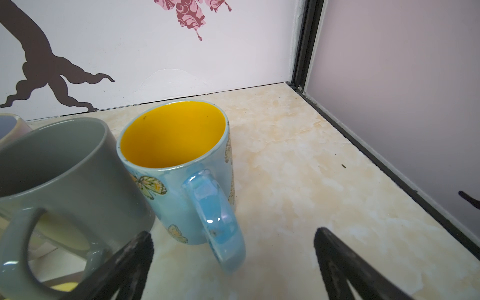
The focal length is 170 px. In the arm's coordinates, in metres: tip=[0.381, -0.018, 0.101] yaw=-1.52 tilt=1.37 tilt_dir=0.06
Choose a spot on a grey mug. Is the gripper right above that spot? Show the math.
Grey mug: pixel (77, 166)
Going straight down, the gripper lands at: (237, 286)
Offset right in the picture: about -0.098 m
Offset up in the picture: about 0.035 m
Picture right, in the arm's axes = (cos(yaw), sin(yaw)) = (cos(-1.52), sin(-1.52)) = (0.051, -0.999)
Picture up, in the arm's axes = (-sin(yaw), cos(yaw)) = (0.999, 0.051)
Move = offset right * picture right + offset up * picture up = -0.098 * (0.051, -0.999) + 0.035 * (0.999, 0.051) = (0.030, 0.100) m
Goal = tip + move = (0.381, -0.018) + (0.030, 0.100) = (0.411, 0.082) m
Distance to move = sqrt(0.030^2 + 0.100^2) = 0.104 m
Lined up (within 0.02 m)? 0.104 >= 0.02, so no
